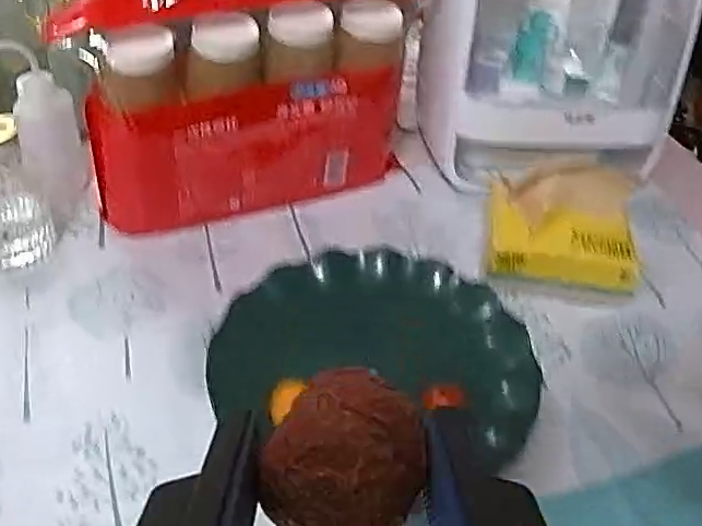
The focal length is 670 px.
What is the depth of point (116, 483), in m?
0.420
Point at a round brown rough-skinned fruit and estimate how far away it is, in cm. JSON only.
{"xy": [341, 461], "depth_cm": 10.4}
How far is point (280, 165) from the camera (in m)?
0.605
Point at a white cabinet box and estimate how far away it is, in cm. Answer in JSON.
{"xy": [564, 60], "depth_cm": 60.7}
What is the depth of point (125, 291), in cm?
55.4
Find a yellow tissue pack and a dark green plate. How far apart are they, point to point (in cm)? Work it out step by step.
Yellow tissue pack: pixel (561, 240), depth: about 54.3 cm
Dark green plate: pixel (373, 322), depth: about 53.1 cm
Offset across the image: about 17.3 cm
Depth offset = 54.3 - 53.1 = 1.2 cm
Total distance = sqrt(offset across the image^2 + depth offset^2) = sqrt(17.3^2 + 1.2^2) = 17.3 cm
